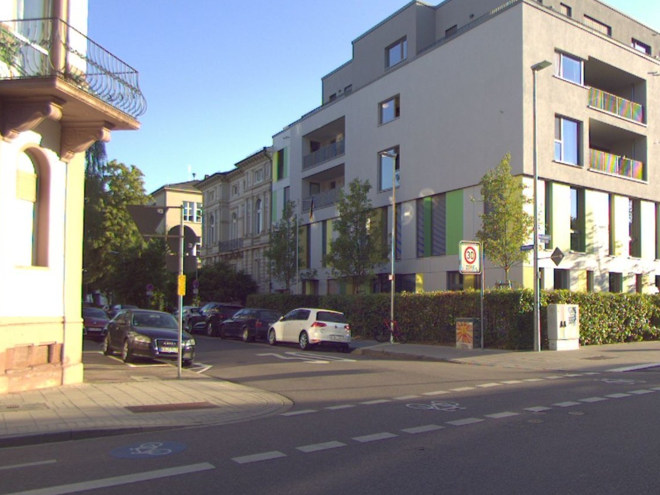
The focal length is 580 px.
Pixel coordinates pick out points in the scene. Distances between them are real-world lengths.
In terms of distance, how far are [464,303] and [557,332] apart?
3446 millimetres

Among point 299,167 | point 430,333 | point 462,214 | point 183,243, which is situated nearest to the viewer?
point 183,243

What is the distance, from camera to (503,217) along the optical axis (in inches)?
797

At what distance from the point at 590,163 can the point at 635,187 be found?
12.3 feet

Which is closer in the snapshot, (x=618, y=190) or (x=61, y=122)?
(x=61, y=122)

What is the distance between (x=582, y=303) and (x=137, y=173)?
192ft

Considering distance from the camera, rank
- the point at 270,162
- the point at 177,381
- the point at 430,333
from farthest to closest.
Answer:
1. the point at 270,162
2. the point at 430,333
3. the point at 177,381

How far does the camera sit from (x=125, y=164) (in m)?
69.8

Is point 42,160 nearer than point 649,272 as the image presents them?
Yes

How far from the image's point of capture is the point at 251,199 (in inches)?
1911

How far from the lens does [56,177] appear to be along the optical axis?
11183 mm

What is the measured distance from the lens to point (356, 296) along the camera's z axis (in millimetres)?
25112

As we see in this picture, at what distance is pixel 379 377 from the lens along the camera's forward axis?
36.2 feet

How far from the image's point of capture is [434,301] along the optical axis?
20718 millimetres

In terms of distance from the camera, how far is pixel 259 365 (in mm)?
13606

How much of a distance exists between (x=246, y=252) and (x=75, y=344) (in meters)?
37.6

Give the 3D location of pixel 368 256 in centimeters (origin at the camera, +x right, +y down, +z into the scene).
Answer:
(192, 43, 2829)

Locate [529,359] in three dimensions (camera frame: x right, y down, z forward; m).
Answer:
(5.14, 2.77, 14.28)

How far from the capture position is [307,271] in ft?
116

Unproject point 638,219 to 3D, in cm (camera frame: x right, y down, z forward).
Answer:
(1599, -141, 2864)

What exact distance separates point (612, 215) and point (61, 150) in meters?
24.9

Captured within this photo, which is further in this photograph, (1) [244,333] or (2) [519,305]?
(1) [244,333]

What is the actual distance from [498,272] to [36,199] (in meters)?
18.7
